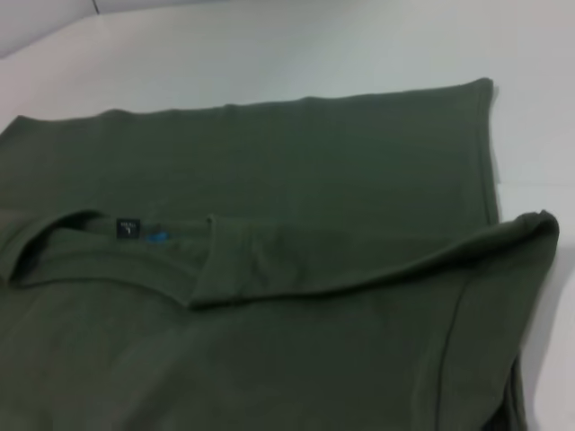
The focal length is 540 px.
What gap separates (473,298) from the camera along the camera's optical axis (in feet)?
0.940

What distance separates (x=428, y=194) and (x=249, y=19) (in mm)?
610

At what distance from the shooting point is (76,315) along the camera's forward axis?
1.102ft

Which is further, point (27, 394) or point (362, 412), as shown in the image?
point (27, 394)

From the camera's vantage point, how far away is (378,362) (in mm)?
263

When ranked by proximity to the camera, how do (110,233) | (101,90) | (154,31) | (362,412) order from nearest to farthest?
(362,412) → (110,233) → (101,90) → (154,31)

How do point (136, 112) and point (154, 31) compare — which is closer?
point (136, 112)

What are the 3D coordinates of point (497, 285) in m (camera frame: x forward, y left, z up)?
(0.290, -0.108, -0.036)

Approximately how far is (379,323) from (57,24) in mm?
1051

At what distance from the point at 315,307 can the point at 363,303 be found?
1.03 inches

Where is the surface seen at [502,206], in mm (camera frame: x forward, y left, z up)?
(351, -134, 7)

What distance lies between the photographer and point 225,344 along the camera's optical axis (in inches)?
11.49

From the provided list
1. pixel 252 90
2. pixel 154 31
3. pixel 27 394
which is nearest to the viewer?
pixel 27 394

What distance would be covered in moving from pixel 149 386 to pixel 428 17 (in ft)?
1.989

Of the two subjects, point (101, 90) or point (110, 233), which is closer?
point (110, 233)

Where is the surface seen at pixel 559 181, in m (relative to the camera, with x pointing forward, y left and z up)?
(0.362, -0.175, 0.024)

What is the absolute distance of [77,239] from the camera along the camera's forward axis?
0.409m

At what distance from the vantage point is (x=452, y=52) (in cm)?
59.5

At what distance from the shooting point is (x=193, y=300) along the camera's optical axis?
32.4 cm

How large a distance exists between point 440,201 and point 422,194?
0.015 m

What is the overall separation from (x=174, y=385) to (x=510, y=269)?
0.613 ft

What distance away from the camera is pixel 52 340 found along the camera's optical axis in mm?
321

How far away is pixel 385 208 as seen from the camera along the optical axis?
371 millimetres
